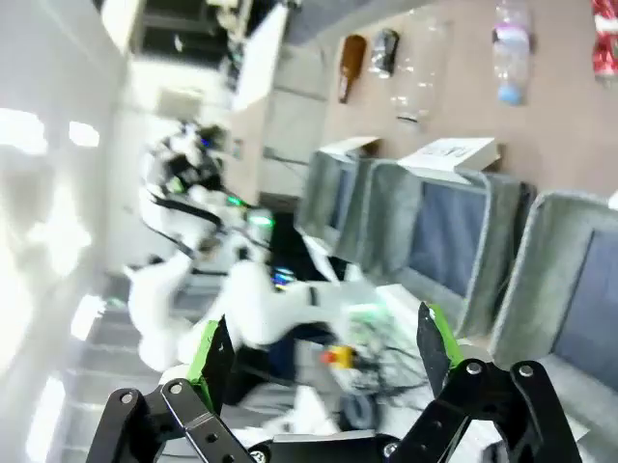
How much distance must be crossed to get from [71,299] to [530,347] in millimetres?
4205

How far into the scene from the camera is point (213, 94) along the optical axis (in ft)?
15.91

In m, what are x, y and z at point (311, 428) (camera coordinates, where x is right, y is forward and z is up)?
(0.009, 1.012, -0.602)

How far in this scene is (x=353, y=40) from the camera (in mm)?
828

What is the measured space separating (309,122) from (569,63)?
277.7 cm

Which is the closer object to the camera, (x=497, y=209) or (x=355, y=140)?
(x=497, y=209)

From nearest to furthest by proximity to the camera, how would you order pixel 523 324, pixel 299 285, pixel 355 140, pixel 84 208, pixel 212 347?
pixel 212 347
pixel 523 324
pixel 355 140
pixel 299 285
pixel 84 208

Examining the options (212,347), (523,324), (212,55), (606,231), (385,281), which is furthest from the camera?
(212,55)

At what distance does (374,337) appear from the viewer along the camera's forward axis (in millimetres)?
949

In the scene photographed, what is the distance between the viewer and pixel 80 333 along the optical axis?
137.47 inches

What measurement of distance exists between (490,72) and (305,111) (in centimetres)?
262.0

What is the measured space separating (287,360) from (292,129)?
1.87 meters

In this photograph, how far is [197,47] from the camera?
4.48 m

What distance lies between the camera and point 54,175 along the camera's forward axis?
2693mm

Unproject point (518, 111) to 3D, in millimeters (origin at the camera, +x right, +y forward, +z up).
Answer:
(304, 428, 185)

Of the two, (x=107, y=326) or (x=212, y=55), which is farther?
(x=212, y=55)

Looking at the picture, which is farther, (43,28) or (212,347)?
(43,28)

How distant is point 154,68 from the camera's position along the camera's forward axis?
4356 millimetres

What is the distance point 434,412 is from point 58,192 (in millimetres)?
3737

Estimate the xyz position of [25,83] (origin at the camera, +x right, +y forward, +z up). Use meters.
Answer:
(-2.074, 1.798, 1.139)

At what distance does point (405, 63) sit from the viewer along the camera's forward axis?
68.8 cm

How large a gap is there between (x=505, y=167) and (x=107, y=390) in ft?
12.34

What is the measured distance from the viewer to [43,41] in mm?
1891
